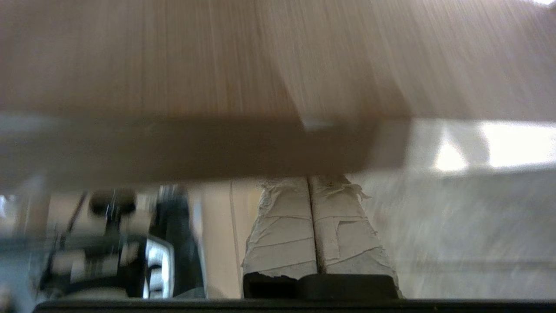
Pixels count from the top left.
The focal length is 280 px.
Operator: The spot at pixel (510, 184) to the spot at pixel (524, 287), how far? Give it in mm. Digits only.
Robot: 122
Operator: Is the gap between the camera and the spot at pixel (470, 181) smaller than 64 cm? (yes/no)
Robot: yes
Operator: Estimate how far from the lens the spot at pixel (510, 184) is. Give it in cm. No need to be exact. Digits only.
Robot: 35
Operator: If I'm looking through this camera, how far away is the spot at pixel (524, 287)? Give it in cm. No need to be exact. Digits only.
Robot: 33
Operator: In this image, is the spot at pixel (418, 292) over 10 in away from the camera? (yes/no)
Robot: yes
